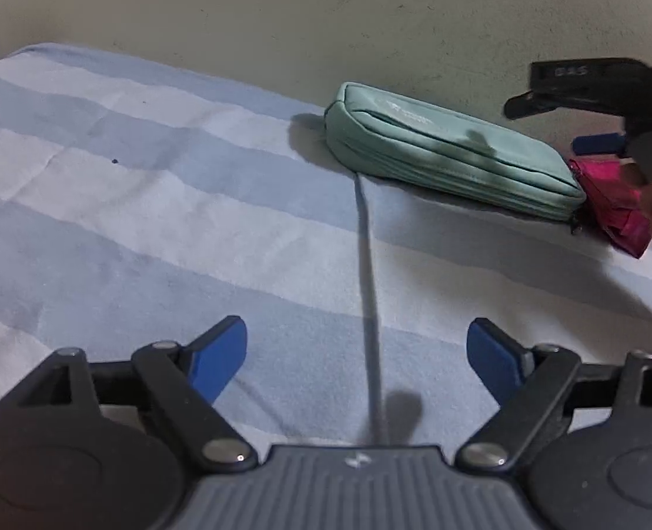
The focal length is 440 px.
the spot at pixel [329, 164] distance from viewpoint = 28 cm
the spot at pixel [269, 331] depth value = 17 cm
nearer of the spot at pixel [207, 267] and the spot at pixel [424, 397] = the spot at pixel [424, 397]
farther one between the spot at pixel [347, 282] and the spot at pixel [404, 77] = the spot at pixel [404, 77]
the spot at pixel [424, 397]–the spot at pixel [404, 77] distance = 27 cm
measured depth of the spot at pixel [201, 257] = 19 cm
